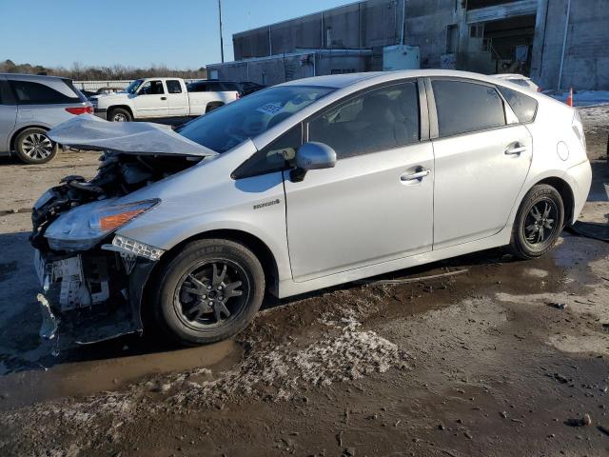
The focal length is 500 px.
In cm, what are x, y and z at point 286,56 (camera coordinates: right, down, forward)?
(-127, -1240, 3612)

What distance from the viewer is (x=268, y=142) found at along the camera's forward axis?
11.0 ft

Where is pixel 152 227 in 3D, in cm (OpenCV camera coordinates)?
(-92, -1, 304)

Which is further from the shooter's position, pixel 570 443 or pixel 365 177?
pixel 365 177

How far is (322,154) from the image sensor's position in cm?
322

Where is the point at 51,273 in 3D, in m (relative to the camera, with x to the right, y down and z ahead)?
(-1.58, 0.28, 3.13)

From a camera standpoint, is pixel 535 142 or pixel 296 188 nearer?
pixel 296 188

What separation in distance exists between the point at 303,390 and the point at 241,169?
144 cm

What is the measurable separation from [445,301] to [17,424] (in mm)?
3010

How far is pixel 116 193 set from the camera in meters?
3.49

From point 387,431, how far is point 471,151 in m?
2.37

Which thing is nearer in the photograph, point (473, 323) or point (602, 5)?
point (473, 323)

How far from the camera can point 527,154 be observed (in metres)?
4.29

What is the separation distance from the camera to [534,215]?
4.56 metres

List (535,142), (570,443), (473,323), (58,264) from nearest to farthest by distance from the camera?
(570,443) < (58,264) < (473,323) < (535,142)

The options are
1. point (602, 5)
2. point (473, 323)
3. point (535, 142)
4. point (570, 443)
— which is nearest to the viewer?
point (570, 443)

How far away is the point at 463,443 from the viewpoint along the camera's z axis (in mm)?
2490

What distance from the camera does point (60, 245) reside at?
3.12 metres

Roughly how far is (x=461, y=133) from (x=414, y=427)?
2.38 m

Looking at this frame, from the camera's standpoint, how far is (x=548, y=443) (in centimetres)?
248

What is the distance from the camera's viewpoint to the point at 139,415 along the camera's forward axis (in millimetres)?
2705

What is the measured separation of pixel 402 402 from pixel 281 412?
68 centimetres

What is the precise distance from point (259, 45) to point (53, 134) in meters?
62.8
